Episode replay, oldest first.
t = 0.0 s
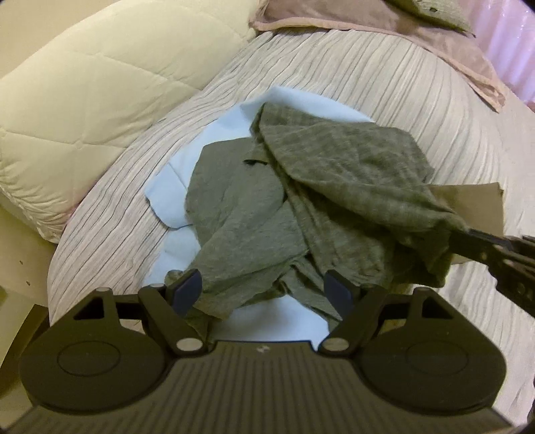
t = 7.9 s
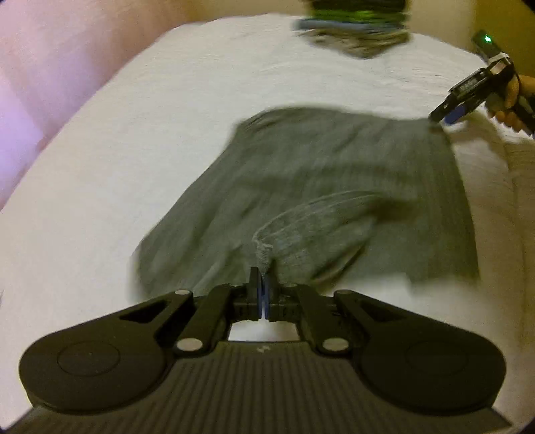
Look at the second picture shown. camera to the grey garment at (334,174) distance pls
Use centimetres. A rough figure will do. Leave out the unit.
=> 27
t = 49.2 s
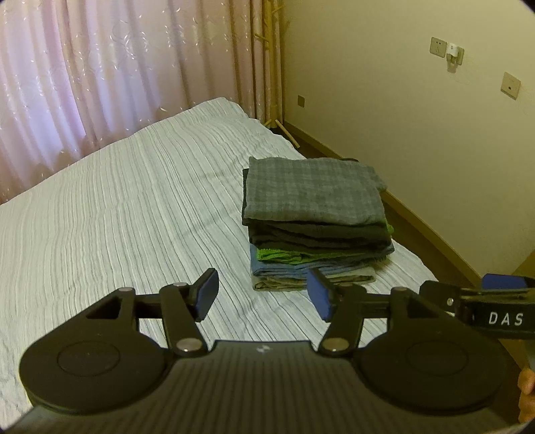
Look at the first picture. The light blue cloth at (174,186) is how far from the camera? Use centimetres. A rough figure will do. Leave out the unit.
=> 29
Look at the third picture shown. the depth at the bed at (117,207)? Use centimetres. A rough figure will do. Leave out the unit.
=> 70
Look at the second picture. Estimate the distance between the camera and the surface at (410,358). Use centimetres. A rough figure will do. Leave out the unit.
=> 5
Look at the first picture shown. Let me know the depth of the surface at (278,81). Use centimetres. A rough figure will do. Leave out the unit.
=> 42
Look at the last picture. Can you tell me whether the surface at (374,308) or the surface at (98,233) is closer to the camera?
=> surface at (374,308)
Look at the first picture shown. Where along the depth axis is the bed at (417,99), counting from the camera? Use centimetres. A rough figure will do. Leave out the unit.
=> 32
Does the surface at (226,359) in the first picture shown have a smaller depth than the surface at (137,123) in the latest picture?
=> yes
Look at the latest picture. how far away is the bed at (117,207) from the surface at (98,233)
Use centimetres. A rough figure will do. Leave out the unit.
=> 11
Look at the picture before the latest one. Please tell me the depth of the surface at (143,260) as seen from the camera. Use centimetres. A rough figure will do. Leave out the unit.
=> 26
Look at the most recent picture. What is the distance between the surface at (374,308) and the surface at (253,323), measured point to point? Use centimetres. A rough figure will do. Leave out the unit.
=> 43
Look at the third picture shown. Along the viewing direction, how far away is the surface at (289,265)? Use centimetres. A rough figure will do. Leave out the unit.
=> 47
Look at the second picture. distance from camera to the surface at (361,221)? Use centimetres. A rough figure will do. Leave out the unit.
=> 23
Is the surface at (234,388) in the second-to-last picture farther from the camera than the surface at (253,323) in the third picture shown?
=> no
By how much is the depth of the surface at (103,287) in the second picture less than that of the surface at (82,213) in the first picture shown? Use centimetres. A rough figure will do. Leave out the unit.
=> 8
